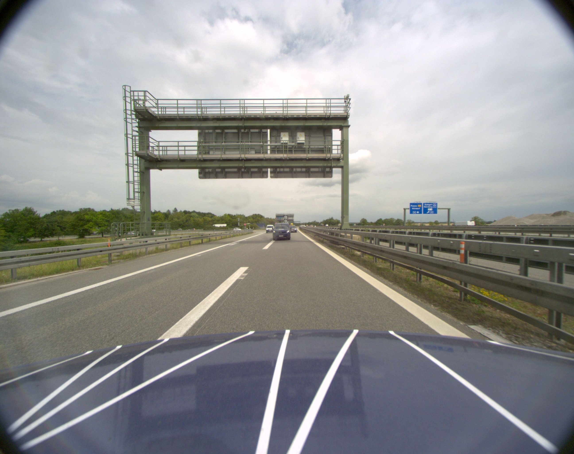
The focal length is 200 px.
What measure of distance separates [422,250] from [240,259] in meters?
7.95

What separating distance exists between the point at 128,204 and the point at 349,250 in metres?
14.3

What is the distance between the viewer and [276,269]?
7513mm

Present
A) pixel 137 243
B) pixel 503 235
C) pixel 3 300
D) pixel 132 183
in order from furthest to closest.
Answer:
1. pixel 503 235
2. pixel 132 183
3. pixel 137 243
4. pixel 3 300

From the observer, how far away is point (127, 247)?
12601 millimetres

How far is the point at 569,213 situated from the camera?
66.4m

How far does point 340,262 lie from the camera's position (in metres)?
8.51

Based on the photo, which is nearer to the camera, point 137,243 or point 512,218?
point 137,243

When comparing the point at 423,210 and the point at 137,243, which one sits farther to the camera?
the point at 423,210

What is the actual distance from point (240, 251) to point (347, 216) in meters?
7.93

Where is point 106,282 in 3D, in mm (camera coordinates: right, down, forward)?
(-5859, 1724, 6488)

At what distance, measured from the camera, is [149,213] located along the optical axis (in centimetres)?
1482

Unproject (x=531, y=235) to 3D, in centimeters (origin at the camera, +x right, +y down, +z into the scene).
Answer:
(2353, 59, 1948)

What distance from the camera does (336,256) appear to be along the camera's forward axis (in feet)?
32.7

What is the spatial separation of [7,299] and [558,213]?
118 m

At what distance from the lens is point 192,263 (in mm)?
9619

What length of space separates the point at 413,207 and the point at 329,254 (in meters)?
72.5

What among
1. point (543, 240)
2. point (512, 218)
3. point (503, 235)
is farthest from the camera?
point (512, 218)

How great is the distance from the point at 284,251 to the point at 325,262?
429cm

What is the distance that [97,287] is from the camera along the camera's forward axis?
234 inches

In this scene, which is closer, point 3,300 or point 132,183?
point 3,300

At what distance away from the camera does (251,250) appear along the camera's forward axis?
45.0ft

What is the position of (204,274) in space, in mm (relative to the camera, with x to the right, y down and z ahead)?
(-2943, 1600, 7054)
